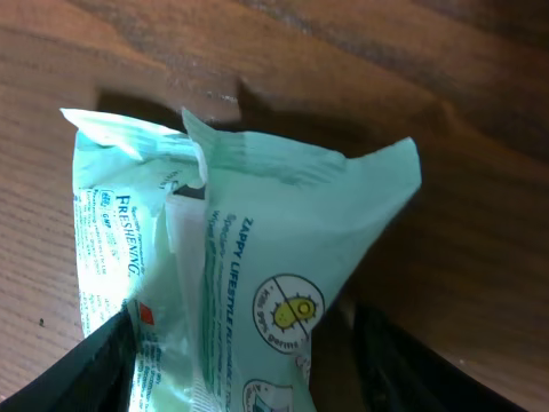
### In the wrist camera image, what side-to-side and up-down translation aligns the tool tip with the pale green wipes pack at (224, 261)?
left: 0.2 centimetres, up: 2.9 centimetres

